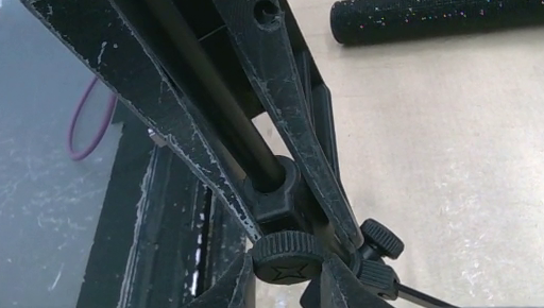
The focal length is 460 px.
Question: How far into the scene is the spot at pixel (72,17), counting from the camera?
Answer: Somewhere near 136mm.

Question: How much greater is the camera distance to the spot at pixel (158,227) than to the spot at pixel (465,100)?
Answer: 54mm farther.

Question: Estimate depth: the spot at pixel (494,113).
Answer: I'd estimate 330mm.

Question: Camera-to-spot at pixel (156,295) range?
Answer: Its depth is about 363mm.

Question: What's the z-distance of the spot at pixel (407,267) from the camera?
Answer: The spot at pixel (407,267) sits about 297mm away.

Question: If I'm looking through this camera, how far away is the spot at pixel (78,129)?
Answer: Around 528mm.

